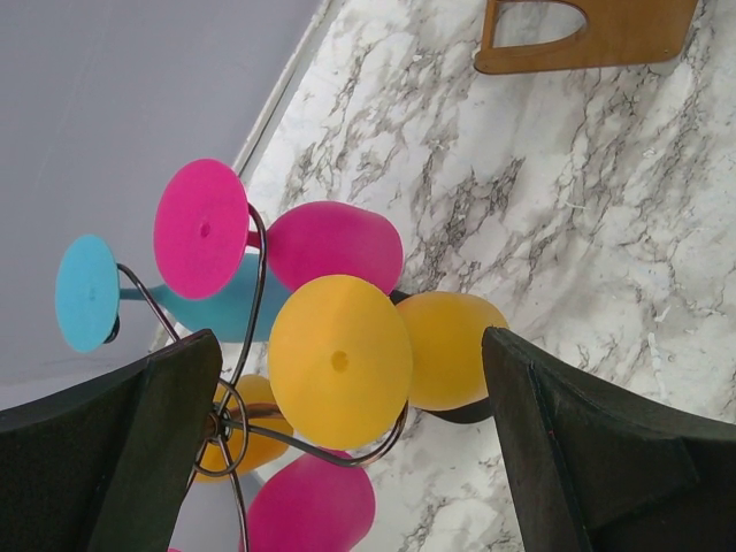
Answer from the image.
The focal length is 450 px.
I'd like to know the distance between pixel (x=490, y=79) and pixel (x=67, y=98). Use m. Digits only.
0.456
how far apart pixel (x=449, y=395) and pixel (x=248, y=337)
Use m. Digits only.
0.124
What's the length of the vector from pixel (x=294, y=147) to pixel (x=541, y=147)? Use m. Digits only.
0.327
Pixel (x=490, y=79) closer than pixel (x=449, y=395)?
no
Depth estimate for pixel (x=541, y=147), please. Use m. Digits only.
0.479
i need the depth for pixel (x=294, y=147)
Use m. Digits only.
0.628
